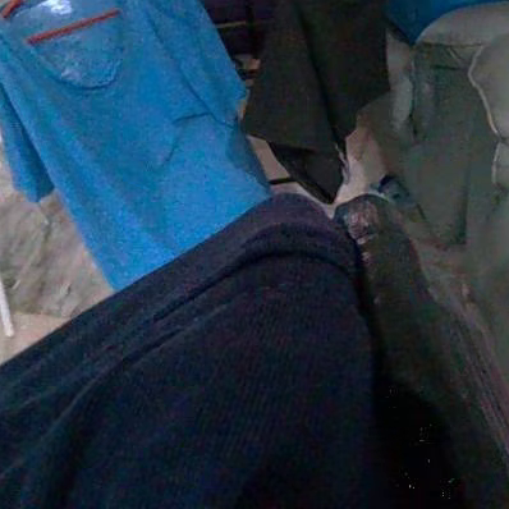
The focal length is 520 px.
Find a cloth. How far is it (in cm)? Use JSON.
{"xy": [117, 109], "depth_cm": 87.7}
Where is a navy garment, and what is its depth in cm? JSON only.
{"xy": [207, 345], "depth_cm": 6.1}
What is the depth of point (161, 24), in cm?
90.4
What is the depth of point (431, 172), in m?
1.07
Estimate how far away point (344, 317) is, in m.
0.06
